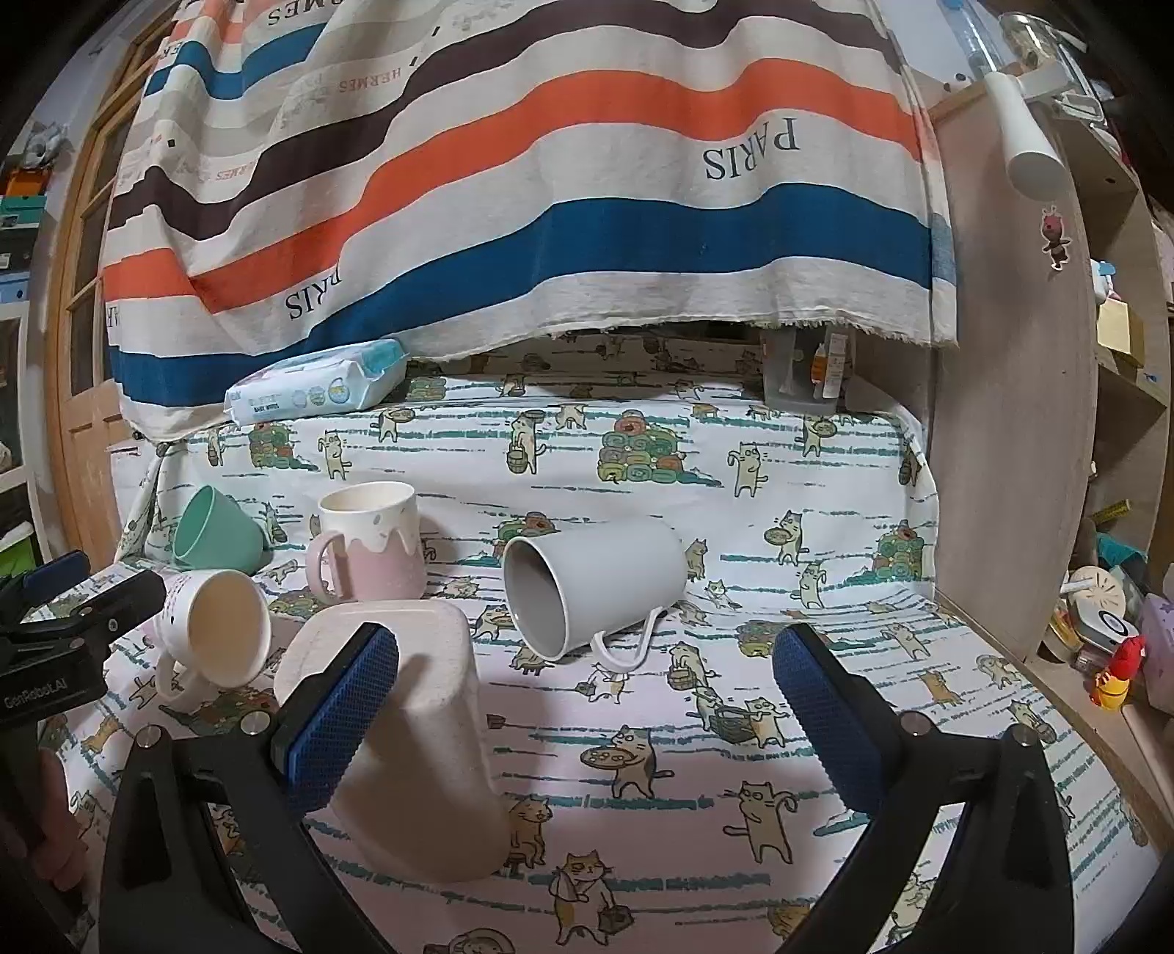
Work out how far the grey-white mug at <599, 587> is from the camera's viewpoint. Report lengths in centimetres.
=> 26.8
What's the actual width across the grey-white mug at <599, 587>? Report lengths in centimetres.
=> 12.8
Find the distance between the beige cup at <412, 742> and the camera. Report lengths in centimetres.
=> 10.7
